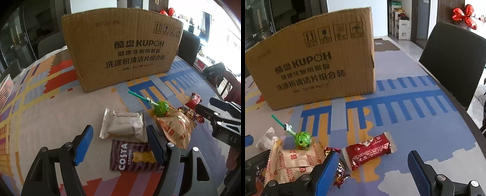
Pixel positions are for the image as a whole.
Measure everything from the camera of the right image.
- Need depth of the red packet at <369, 151> from the camera.
1: 50 centimetres
2: 13 centimetres
3: 25 centimetres
- 2
- Which is nearest the camera out of the dark chair at <455, 59> and the box at <318, 65>?
1: the dark chair
2: the box
- 2
- How far from the camera would you say the surface at <389, 39> is?
1: 88 centimetres
2: 33 centimetres
3: 54 centimetres
4: 144 centimetres
- 3
- From the viewpoint of this shot, is the surface at <289, 171> under 20 centimetres away?
1: Yes
2: No
- 1
